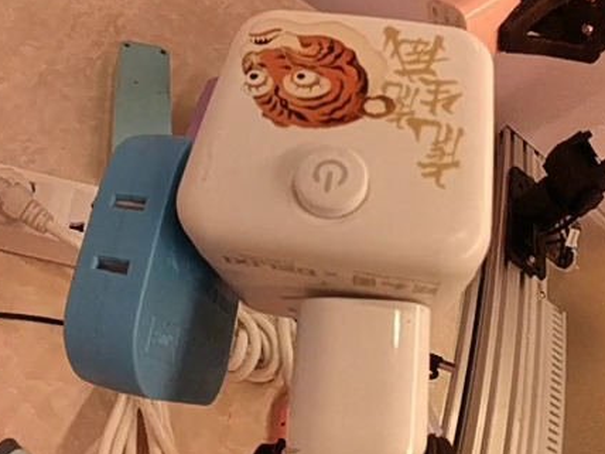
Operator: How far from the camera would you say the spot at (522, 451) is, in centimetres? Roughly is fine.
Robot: 42 cm
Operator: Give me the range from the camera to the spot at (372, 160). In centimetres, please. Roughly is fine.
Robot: 9 cm
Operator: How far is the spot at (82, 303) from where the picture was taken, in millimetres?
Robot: 87 mm
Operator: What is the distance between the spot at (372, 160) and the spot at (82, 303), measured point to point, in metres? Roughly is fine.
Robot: 0.06 m
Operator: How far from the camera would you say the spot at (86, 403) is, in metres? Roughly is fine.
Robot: 0.29 m
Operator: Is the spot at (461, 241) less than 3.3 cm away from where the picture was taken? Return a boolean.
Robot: False
